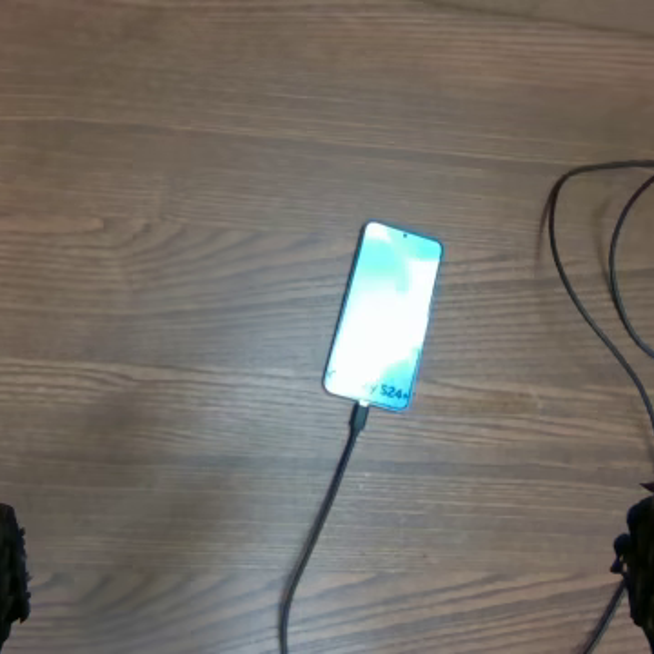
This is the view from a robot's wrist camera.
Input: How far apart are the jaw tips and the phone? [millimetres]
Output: 414
